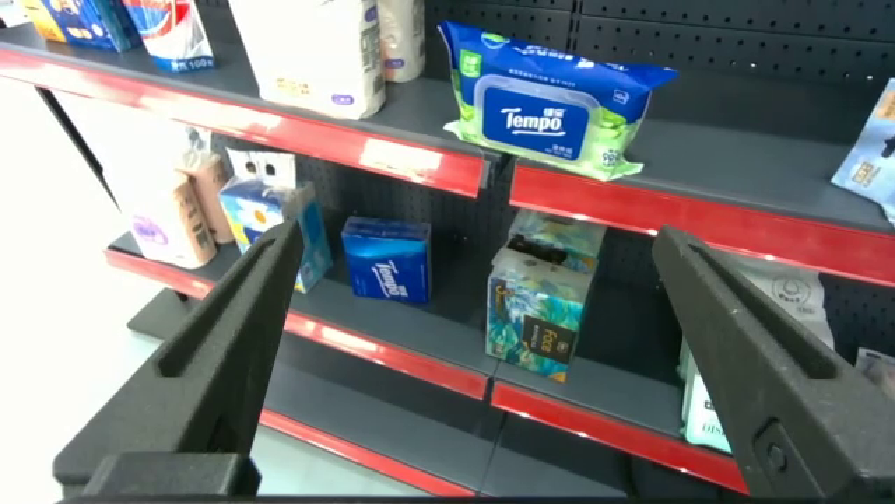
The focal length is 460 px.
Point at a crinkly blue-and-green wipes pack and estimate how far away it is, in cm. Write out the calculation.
Location: (551, 104)
Edges: (534, 158), (557, 51)
Size in the image = √((557 - 534)² + (158 - 51)²) = 109 px
Actual size ≈ 9.6 cm
Distance from the camera = focal length · actual size / size in the image = 460 · 9.6 / 109 = 40.5 cm
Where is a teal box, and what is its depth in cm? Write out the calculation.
Location: (536, 289)
Edges: (488, 301), (579, 328)
Size in the image = √((579 - 488)² + (328 - 301)²) = 95 px
Actual size ≈ 13.3 cm
Distance from the camera = focal length · actual size / size in the image = 460 · 13.3 / 95 = 64.4 cm
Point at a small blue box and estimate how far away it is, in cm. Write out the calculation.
Location: (386, 244)
Edges: (346, 256), (430, 264)
Size in the image = √((430 - 346)² + (264 - 256)²) = 84 px
Actual size ≈ 15.0 cm
Distance from the camera = focal length · actual size / size in the image = 460 · 15.0 / 84 = 82.1 cm
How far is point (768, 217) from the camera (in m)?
0.386
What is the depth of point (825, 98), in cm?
53.6
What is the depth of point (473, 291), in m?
0.885
